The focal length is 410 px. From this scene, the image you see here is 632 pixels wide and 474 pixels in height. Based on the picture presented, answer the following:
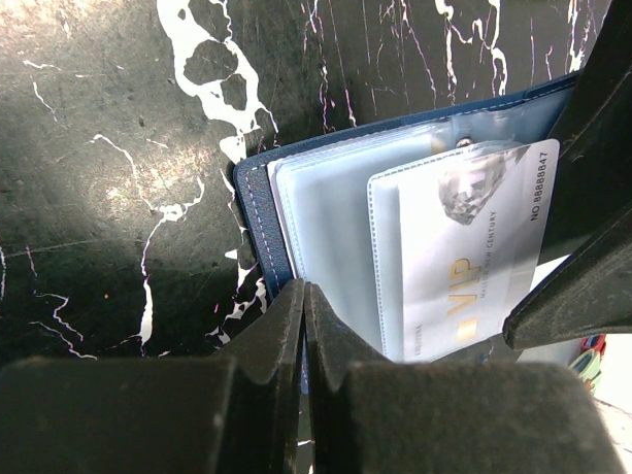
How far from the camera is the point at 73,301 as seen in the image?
0.10 metres

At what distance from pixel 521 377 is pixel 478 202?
0.10 meters

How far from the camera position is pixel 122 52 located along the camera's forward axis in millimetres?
97

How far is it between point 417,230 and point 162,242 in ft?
0.25

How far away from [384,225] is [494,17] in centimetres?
16.7

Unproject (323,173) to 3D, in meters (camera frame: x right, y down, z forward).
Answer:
(0.002, -0.020, 0.126)

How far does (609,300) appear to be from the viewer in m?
0.12

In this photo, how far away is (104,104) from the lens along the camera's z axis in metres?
0.10

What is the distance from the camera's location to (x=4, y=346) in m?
0.09

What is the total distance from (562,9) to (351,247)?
0.880 ft

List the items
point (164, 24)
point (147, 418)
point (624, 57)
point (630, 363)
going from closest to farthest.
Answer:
point (147, 418), point (164, 24), point (624, 57), point (630, 363)

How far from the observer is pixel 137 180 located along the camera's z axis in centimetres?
10.6

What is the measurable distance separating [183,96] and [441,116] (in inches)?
3.11

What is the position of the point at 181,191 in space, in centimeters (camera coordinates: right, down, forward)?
(-3.8, -1.3, 11.5)

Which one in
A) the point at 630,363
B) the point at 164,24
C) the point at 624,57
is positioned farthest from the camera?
the point at 630,363

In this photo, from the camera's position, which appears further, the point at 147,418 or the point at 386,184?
the point at 386,184

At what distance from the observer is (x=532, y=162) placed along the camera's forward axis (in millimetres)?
125

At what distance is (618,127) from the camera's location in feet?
0.42

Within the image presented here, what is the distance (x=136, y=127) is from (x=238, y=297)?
6.3 centimetres

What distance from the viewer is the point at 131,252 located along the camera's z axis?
0.356 ft

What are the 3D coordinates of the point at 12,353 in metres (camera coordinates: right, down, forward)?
(-0.072, 0.028, 0.093)

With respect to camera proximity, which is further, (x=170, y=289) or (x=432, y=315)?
(x=432, y=315)

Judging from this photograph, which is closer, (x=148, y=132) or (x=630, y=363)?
(x=148, y=132)
